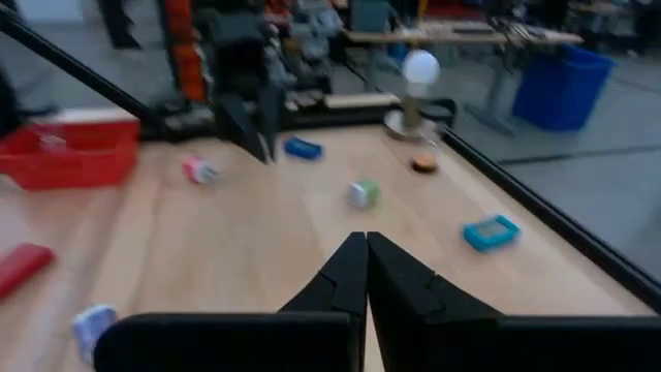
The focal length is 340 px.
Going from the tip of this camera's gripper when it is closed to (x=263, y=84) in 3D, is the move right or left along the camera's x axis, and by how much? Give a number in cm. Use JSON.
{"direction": "left", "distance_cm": 8.4}

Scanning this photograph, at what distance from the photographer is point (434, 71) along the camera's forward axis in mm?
582

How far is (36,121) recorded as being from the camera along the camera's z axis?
50.5 centimetres

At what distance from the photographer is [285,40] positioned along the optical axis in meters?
2.090

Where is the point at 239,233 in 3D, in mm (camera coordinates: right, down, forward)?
(-113, 55, 408)

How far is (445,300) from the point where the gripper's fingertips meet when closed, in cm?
4.8

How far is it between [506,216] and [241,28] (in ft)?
1.327

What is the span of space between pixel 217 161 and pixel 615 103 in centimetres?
447.8

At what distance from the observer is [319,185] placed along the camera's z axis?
50.3 cm

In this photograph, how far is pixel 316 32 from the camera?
204.8 centimetres

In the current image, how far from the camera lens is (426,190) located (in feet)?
1.641

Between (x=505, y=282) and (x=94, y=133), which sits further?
(x=94, y=133)

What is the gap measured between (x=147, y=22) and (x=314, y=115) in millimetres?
2274

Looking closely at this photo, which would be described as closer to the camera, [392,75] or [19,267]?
[19,267]

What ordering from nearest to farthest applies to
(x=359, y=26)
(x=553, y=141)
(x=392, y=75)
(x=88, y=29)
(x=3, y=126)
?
(x=3, y=126), (x=359, y=26), (x=553, y=141), (x=392, y=75), (x=88, y=29)

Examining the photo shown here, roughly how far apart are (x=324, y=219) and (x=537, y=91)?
3.225 m

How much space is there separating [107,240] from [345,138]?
1.363 ft

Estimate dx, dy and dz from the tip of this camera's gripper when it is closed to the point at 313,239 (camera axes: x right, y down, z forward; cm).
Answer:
(-3.3, 4.3, 29.5)

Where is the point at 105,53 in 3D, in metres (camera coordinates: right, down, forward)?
(-2.471, -1.476, 3.613)

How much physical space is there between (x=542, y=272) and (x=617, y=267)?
0.260 ft

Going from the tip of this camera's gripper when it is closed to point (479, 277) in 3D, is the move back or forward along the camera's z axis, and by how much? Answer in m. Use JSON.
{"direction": "forward", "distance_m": 0.253}

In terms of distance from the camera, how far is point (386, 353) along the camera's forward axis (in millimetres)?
80

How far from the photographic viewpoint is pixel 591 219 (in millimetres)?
1867

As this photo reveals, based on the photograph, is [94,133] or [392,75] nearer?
[94,133]

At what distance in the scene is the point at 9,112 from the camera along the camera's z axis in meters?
0.493

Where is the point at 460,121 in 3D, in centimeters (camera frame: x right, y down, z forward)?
(116.9, -60.7, 302.9)

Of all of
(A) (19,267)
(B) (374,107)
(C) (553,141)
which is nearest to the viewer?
(A) (19,267)
